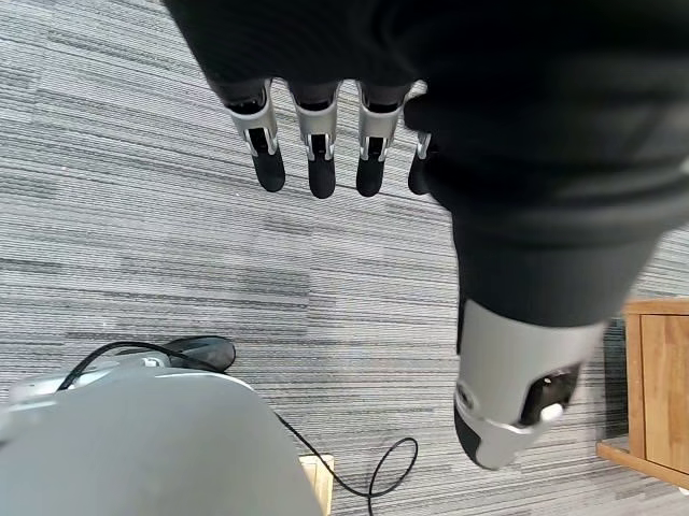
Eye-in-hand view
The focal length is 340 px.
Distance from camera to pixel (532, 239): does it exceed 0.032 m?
Yes
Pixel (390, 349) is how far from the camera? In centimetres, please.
~67.2 cm
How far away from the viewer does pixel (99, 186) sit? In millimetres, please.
~544 mm
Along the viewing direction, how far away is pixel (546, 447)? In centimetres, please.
~78.9 cm
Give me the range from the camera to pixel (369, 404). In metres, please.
~0.650 m
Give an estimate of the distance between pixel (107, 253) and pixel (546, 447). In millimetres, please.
~998 mm
